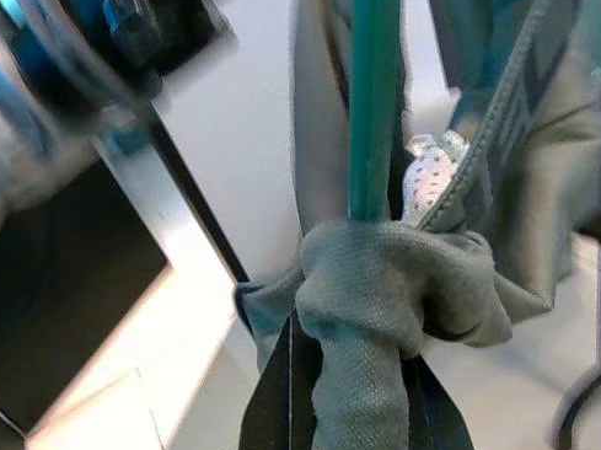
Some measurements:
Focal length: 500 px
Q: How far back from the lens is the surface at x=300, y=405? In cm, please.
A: 7.1
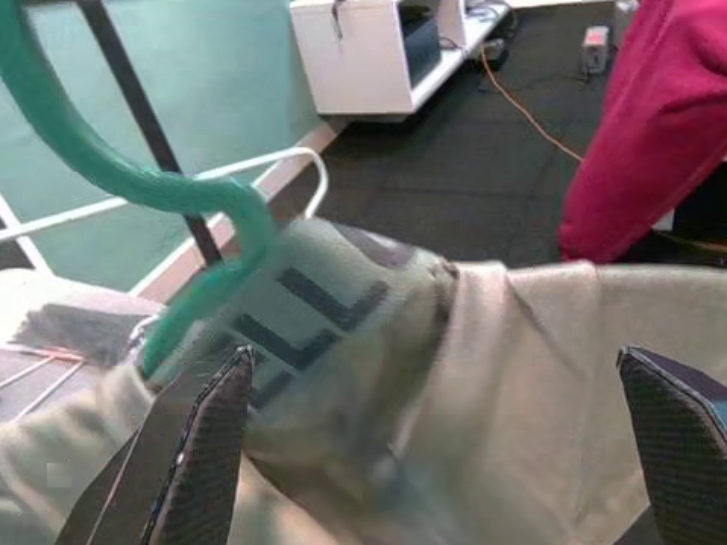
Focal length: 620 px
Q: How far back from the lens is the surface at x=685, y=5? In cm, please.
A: 106.7
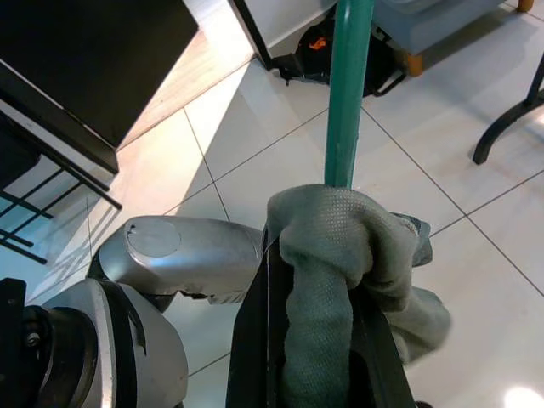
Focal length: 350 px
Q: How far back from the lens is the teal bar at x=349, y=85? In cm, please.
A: 7.4
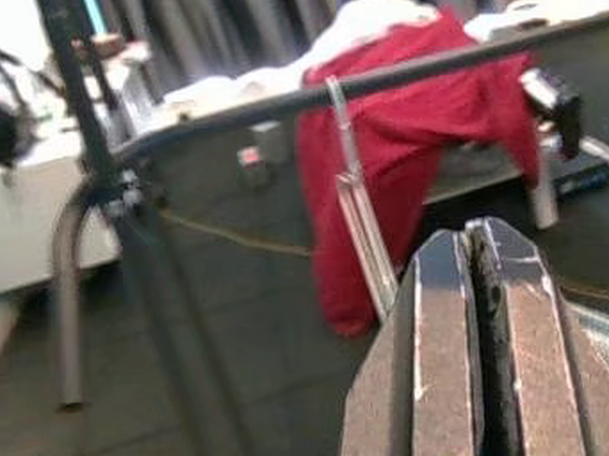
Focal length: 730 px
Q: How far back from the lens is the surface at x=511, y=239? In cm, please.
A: 9.8
